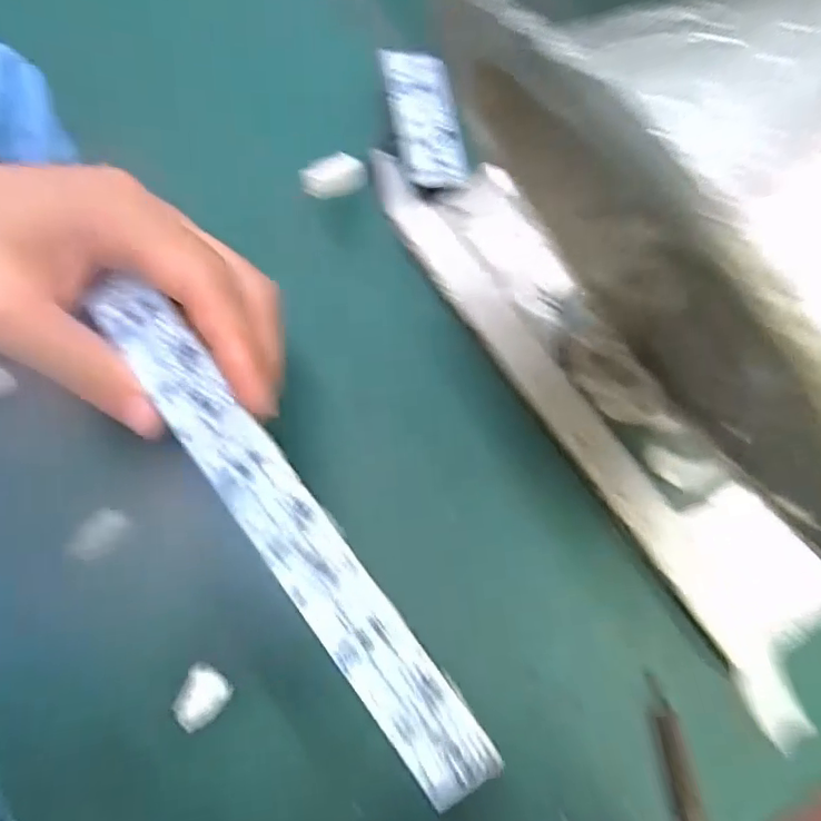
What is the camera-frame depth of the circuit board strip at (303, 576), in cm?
20.0
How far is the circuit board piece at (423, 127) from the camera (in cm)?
27.7
